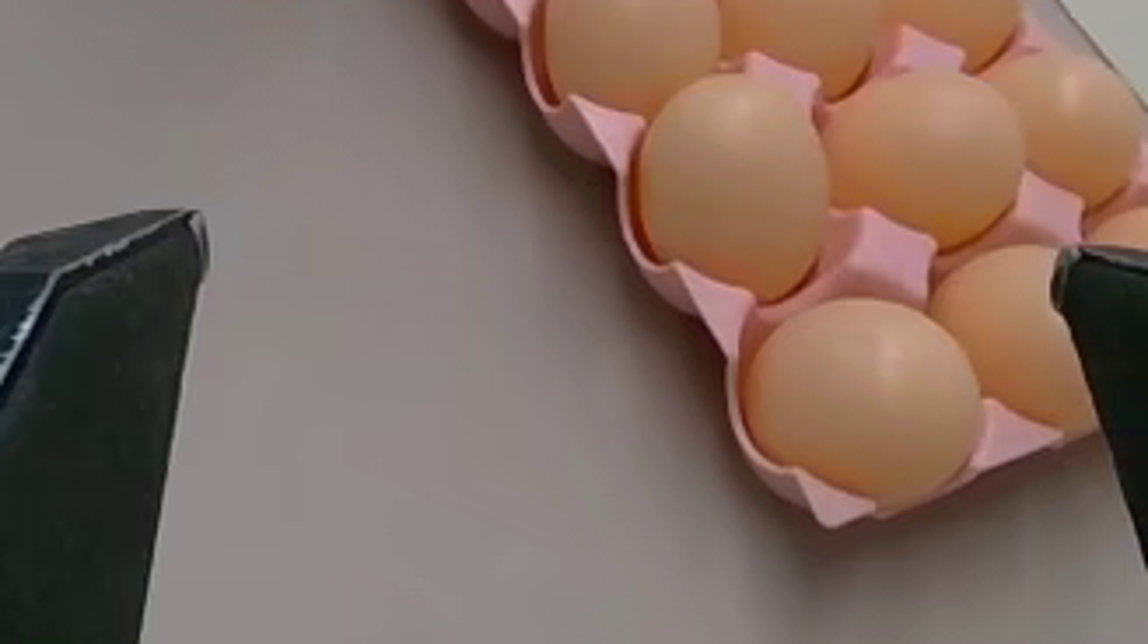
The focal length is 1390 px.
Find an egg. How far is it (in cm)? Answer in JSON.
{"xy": [859, 393], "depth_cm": 24.5}
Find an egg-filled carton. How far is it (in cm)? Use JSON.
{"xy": [883, 257], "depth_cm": 27.9}
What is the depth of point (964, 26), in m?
0.339
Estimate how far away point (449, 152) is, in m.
0.317
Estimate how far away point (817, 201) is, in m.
0.275
